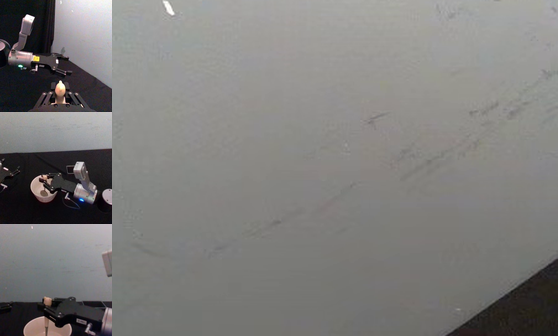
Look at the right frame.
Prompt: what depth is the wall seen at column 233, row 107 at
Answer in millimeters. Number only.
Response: 370

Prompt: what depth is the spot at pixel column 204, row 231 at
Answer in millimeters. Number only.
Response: 360

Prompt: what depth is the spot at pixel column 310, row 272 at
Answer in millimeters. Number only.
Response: 389

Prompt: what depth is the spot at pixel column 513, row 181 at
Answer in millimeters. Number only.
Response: 462

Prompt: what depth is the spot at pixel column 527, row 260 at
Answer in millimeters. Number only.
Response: 463

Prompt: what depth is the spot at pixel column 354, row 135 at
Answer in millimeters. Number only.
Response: 405

